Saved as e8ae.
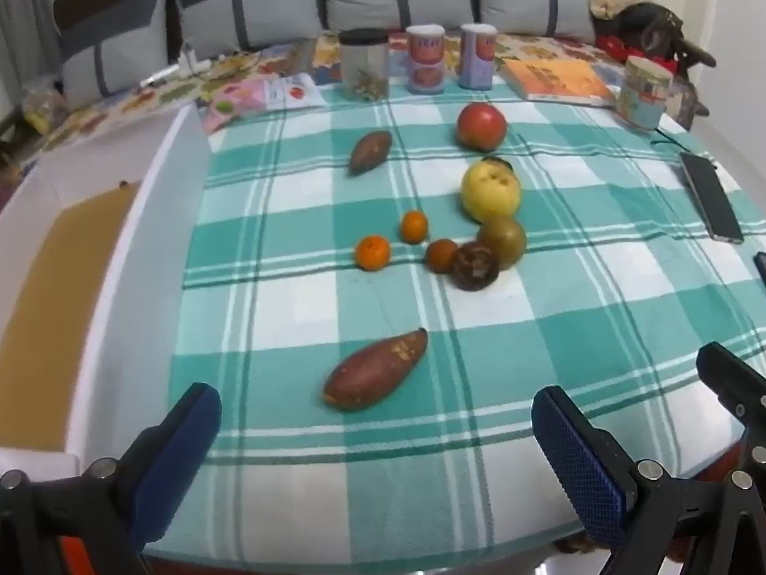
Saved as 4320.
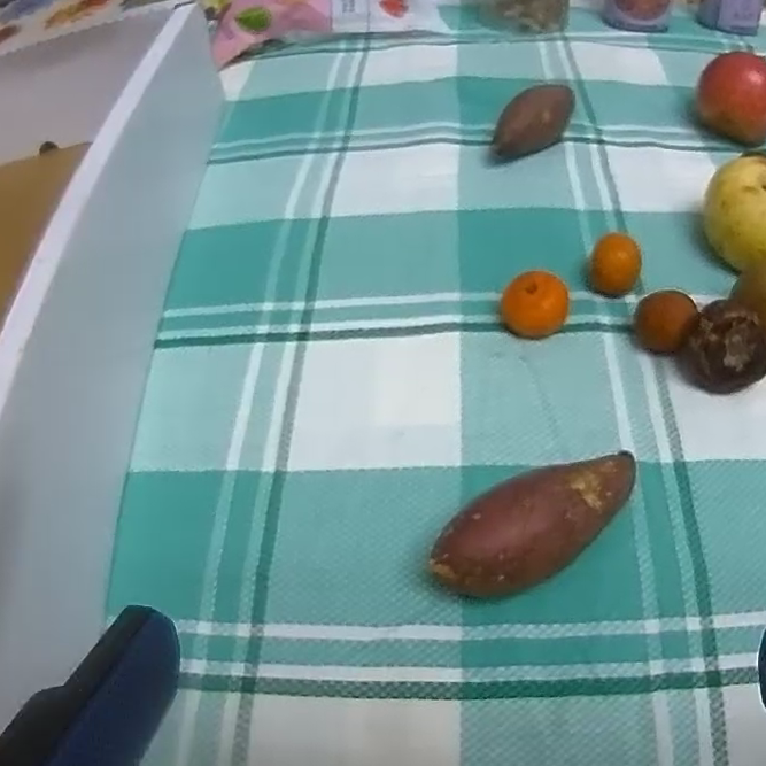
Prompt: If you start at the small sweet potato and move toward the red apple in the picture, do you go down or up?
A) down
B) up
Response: B)

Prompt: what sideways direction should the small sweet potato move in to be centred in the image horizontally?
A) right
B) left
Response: B)

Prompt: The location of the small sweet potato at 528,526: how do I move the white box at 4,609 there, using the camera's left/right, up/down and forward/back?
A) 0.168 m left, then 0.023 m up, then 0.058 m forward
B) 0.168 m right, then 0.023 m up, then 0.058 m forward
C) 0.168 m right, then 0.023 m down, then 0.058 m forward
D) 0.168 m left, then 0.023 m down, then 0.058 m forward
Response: B)

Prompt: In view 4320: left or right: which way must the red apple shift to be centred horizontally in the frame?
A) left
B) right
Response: A)

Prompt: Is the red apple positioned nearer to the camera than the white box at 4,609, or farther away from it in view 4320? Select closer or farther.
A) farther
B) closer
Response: A)

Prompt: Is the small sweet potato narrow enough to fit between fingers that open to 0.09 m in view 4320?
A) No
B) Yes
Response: B)

